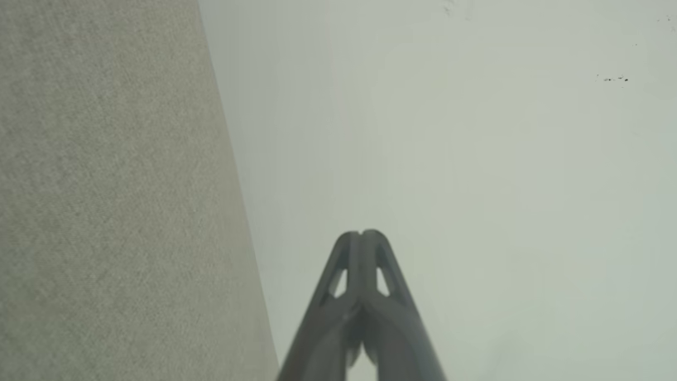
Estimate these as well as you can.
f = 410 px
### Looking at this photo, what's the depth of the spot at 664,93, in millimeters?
569 millimeters.

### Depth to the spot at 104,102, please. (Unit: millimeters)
217 millimeters.

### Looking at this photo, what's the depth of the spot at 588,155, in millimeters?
631 millimeters.

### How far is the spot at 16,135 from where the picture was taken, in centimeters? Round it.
17 centimeters.

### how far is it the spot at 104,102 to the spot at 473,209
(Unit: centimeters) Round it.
60 centimeters.

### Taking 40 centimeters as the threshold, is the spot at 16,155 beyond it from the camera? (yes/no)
No.

